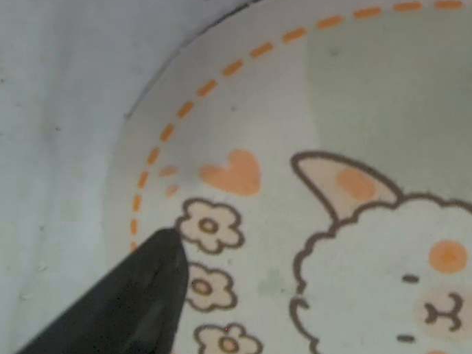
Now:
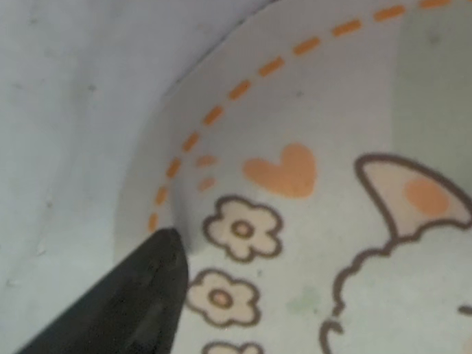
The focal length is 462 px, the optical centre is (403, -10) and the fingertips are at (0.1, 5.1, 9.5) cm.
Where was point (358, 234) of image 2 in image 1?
[305, 221]
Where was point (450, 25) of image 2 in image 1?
[345, 40]
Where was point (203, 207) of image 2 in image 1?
[173, 210]
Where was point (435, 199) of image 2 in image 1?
[363, 185]
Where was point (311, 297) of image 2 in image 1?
[276, 279]
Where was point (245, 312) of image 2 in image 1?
[224, 297]
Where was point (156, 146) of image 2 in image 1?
[124, 164]
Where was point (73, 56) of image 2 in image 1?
[37, 105]
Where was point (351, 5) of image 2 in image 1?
[262, 32]
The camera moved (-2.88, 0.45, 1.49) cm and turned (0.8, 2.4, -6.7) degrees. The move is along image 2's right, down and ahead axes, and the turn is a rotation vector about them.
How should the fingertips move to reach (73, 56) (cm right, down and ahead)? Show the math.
In image 1: (37, 105)
Lens distortion: small
Corrected for the turn = (37, 105) rotated by (-0.8, -2.4, 6.7) degrees = (-9, 70)
Shift in x = -9 − 73 = -82 px
Pixels from centre = -9 − 403 = -412 px
Depth = (focal length × move right − pixels from centre × move ahead) / shift = (462 × (-2.88) − (-412) × 1.49) / (-82) = (-1330.56 − (-613.88)) / (-82) = -716.68 / (-82) = 8.7 cm
Right of the camera = (x − centre x) × depth / focal length = (73 − 403) × 8.7 / 462 = -6.2 cm
Down from the camera = (y − centre y) × depth / focal length = (56 − (-10)) × 8.7 / 462 = 1.2 cm
From the fingertips = (right, down, depth) − fingertips = (-6.2, 1.2, 8.7) − (0.1, 5.1, 9.5) = (-6.3, -3.9, -0.8) cm
Is that point where the fingertips would close? no
